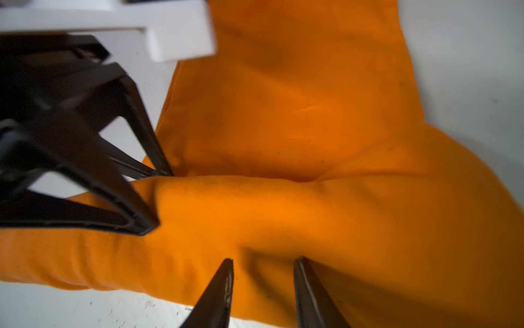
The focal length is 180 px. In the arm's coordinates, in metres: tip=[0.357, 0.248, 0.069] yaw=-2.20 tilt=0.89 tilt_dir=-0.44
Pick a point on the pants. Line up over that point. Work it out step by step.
Pants: at (263, 283)
Spot straight below the gripper: (266, 265)
Offset right in the picture ~ -0.002 m
Offset up in the picture ~ -0.009 m
Picture right, in the arm's axes = (cos(yaw), sin(yaw)) = (cos(-2.20), sin(-2.20)) = (-0.589, -0.808)
Picture up, in the arm's axes = (-sin(yaw), cos(yaw)) = (0.808, -0.589)
Move = offset right * picture right + offset up * picture up = -0.002 * (-0.589, -0.808) + (-0.009) * (0.808, -0.589) = (-0.006, 0.007) m
Goal = tip + move = (0.357, 0.248) + (-0.006, 0.007) = (0.351, 0.255) m
Distance to move = sqrt((-0.006)**2 + 0.007**2) = 0.009 m
Lined up already (within 0.02 m)? 0.009 < 0.02, so yes
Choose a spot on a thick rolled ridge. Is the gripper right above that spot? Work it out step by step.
Thick rolled ridge: at (283, 210)
Spot straight below the gripper: (266, 265)
Offset right in the picture ~ 0.012 m
Offset up in the picture ~ 0.026 m
Picture right, in the arm's axes = (cos(yaw), sin(yaw)) = (cos(-2.20), sin(-2.20)) = (-0.589, -0.808)
Picture up, in the arm's axes = (-sin(yaw), cos(yaw)) = (0.808, -0.589)
Move = offset right * picture right + offset up * picture up = 0.012 * (-0.589, -0.808) + 0.026 * (0.808, -0.589) = (0.014, -0.025) m
Goal = tip + move = (0.357, 0.248) + (0.014, -0.025) = (0.371, 0.223) m
Distance to move = sqrt(0.014**2 + (-0.025)**2) = 0.029 m
Lined up (within 0.02 m)? 0.029 >= 0.02, so no
